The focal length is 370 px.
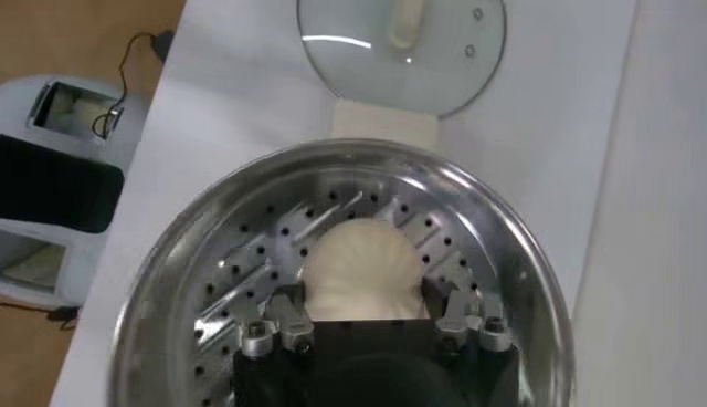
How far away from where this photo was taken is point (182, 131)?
1.325ft

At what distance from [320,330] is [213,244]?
0.433ft

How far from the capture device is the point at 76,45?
115.3cm

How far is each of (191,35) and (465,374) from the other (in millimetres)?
443

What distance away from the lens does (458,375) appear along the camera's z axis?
5.43 inches

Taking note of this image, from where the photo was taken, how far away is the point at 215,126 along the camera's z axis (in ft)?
1.341

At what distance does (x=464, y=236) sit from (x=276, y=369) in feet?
0.617

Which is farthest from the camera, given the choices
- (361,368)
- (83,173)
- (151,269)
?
(83,173)

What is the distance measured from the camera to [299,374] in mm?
135

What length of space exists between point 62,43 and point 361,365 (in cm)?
150.3

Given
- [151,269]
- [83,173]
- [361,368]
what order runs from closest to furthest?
1. [361,368]
2. [151,269]
3. [83,173]

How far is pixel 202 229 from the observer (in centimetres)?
25.0

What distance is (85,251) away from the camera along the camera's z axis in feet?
2.888

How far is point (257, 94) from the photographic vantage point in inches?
16.44

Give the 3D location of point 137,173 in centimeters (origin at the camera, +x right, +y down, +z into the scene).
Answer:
(-23.7, -4.0, 39.2)

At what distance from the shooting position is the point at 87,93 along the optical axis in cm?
99.4

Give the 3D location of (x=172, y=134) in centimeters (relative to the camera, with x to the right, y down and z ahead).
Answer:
(-20.4, -8.4, 40.2)

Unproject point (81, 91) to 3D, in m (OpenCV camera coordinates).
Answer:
(-0.758, -0.327, 0.991)

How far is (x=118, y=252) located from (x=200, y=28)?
0.266 metres

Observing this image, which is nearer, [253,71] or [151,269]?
[151,269]

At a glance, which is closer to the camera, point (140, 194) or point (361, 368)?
point (361, 368)

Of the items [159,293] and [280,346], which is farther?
[159,293]

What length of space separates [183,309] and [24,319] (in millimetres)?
1131
